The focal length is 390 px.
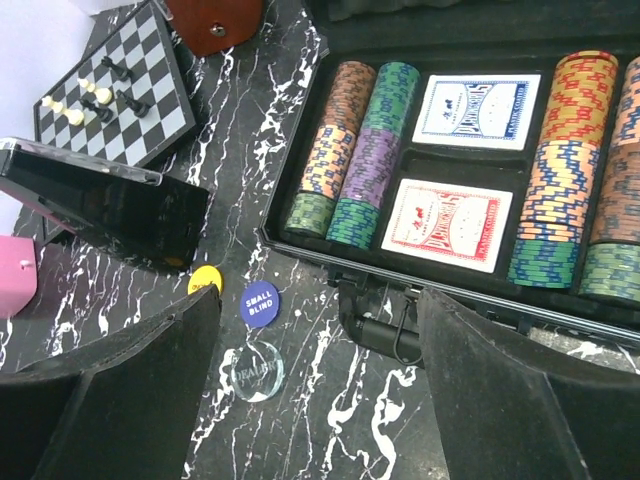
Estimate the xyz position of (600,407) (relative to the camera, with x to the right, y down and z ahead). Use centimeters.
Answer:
(3.7, 2.1, 5.1)

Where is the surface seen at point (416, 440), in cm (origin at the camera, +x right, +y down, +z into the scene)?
(7.6, 15.5, 30.7)

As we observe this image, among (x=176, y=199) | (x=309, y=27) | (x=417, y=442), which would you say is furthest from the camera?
(x=309, y=27)

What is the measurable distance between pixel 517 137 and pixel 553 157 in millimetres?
42

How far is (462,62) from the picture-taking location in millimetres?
335

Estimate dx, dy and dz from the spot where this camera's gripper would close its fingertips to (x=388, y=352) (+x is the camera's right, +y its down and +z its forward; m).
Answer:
(0.057, 0.069, 0.171)

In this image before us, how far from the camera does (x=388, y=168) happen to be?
343mm

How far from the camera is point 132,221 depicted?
1.323 ft

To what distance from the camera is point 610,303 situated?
24.0 cm

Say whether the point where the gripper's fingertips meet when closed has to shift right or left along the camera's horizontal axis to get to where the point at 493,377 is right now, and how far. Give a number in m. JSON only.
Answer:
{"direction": "right", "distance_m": 0.038}

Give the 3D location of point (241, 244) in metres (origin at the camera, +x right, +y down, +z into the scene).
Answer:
(-0.088, 0.001, 0.439)

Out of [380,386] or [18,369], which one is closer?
[380,386]

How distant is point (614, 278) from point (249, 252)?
0.322 metres

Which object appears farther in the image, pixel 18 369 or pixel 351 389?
pixel 18 369

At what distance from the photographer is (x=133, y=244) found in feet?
1.335

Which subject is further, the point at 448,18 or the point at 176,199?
the point at 176,199

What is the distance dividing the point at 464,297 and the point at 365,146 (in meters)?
0.155

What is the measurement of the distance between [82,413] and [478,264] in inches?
11.07

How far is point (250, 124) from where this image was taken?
19.00 inches

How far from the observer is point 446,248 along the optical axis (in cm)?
30.9

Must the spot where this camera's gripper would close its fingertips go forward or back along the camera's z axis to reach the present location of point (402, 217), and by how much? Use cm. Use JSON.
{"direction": "forward", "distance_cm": 18.4}

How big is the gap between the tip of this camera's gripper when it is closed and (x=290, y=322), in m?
0.244

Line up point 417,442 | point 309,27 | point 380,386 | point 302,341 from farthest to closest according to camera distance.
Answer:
point 309,27 > point 302,341 > point 380,386 > point 417,442

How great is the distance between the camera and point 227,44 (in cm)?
53.4

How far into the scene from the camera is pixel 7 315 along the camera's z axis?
599mm

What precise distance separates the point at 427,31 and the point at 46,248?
626mm

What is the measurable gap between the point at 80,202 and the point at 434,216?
319mm
